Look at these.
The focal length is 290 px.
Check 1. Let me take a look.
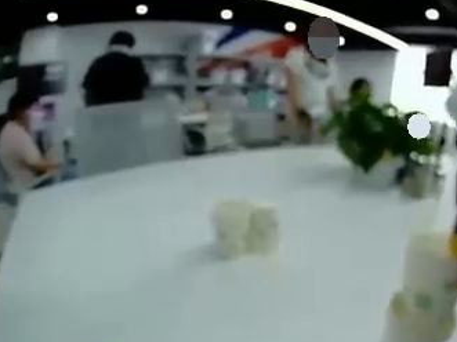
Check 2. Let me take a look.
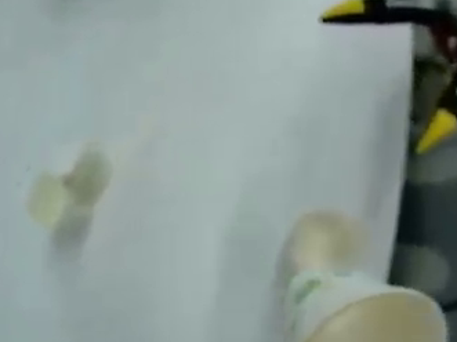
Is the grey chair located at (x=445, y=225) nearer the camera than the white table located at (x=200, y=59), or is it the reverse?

The grey chair is closer.

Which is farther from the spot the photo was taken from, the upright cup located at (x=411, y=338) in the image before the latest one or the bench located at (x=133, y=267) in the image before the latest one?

The bench is the farther one.

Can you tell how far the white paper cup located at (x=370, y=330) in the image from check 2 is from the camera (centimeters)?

About 9.0 centimeters.

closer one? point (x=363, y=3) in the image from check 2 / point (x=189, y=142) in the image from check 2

point (x=363, y=3) in the image from check 2

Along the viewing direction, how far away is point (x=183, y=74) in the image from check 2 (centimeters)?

Looks like 43.0 centimeters.

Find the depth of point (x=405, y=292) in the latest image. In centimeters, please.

Maybe 9.0 centimeters.

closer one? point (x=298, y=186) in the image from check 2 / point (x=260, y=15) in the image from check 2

The nearer one is point (x=298, y=186) in the image from check 2.

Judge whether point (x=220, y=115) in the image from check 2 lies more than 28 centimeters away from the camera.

Yep.

